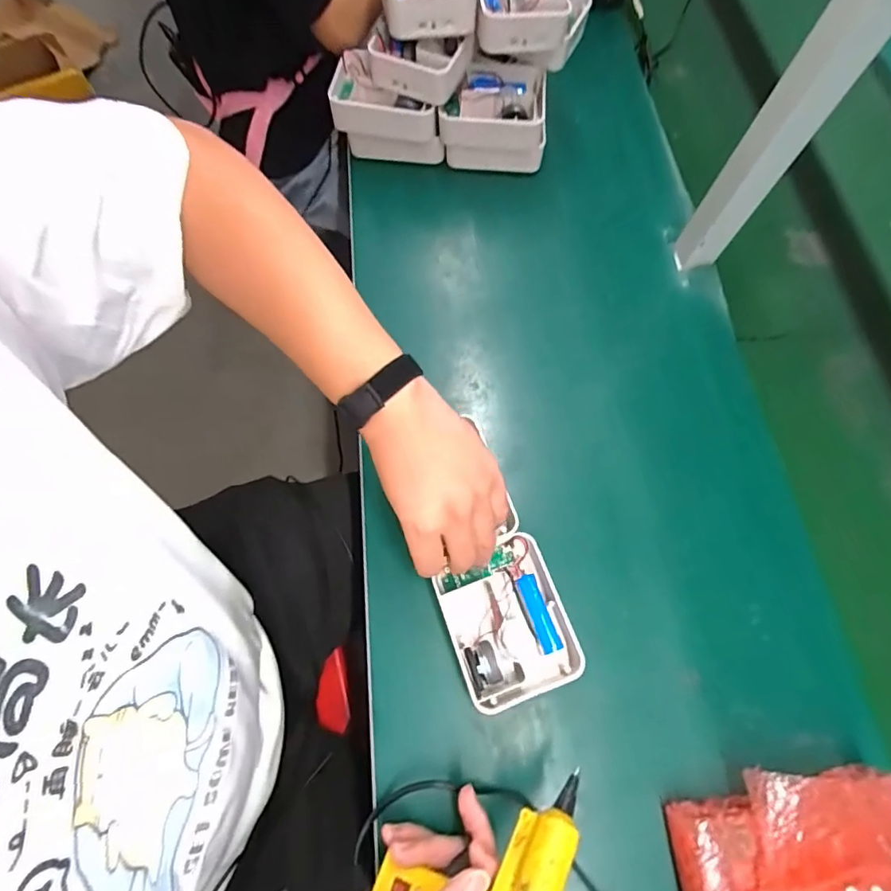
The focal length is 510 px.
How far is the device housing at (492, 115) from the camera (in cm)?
66.5
